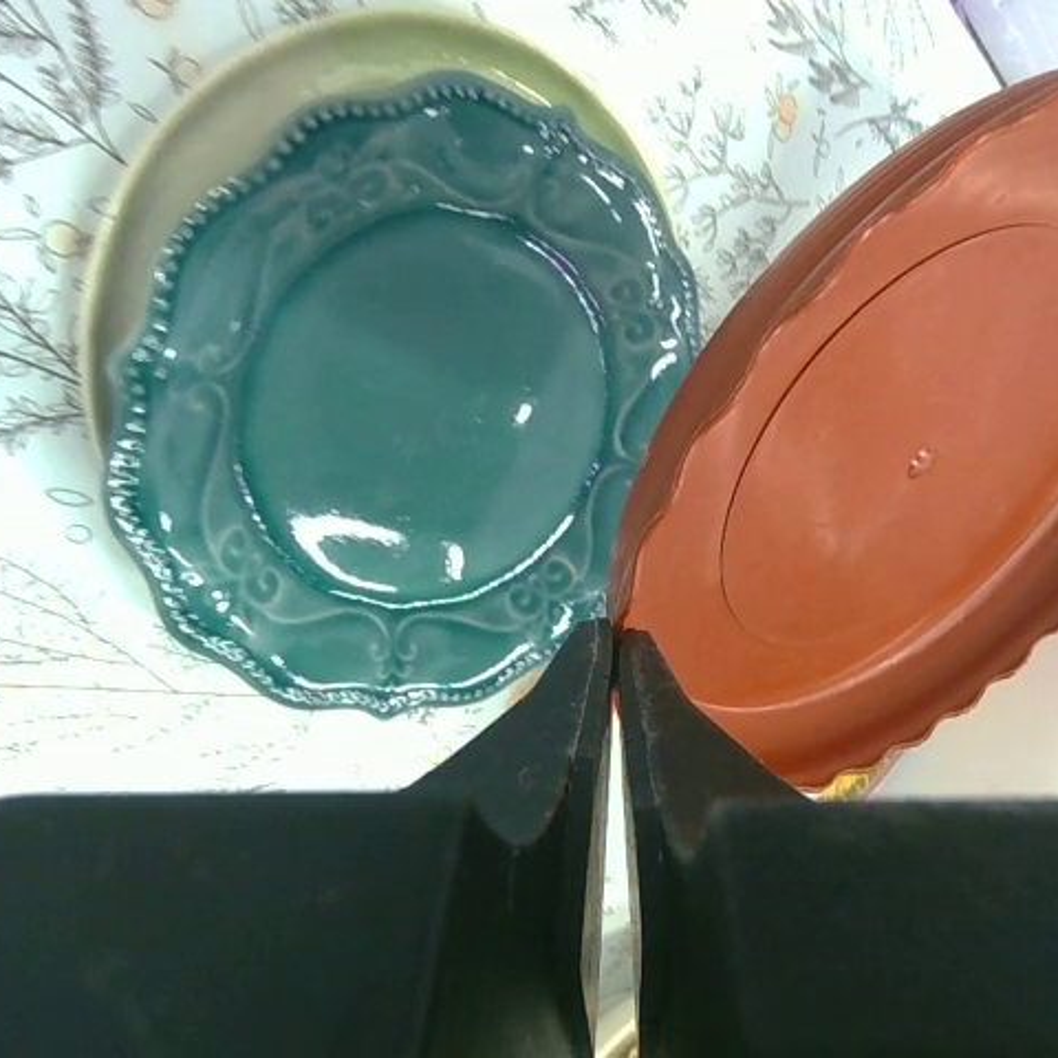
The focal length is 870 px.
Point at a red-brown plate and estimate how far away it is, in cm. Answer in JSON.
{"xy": [970, 397], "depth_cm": 18.1}
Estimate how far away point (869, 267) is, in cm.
14.3
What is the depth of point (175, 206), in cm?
22.3
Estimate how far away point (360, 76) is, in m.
0.24
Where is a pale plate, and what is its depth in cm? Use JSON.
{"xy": [265, 100], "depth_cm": 22.7}
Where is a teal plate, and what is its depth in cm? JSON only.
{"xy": [386, 408], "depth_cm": 27.3}
